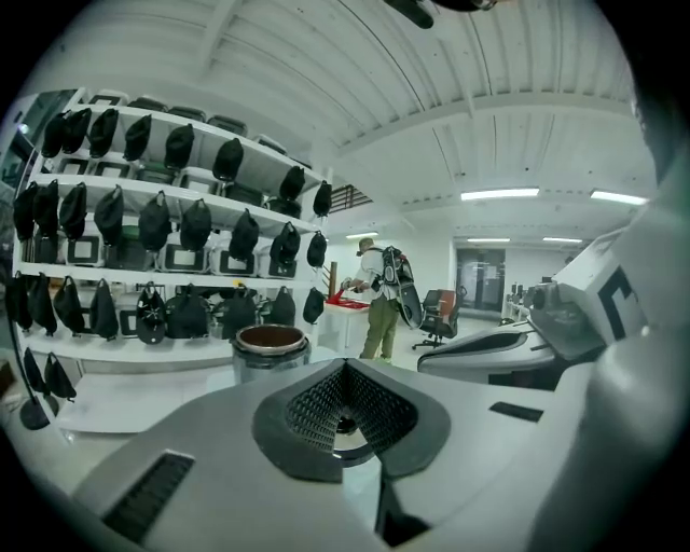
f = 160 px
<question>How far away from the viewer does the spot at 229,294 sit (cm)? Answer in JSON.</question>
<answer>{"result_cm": 223.2}</answer>
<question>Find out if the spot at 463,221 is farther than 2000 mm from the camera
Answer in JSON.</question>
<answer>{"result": true}</answer>
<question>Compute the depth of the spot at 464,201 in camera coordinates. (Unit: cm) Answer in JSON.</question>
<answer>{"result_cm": 262.3}</answer>
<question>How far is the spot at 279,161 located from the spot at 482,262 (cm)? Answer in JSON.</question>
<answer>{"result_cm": 595.7}</answer>
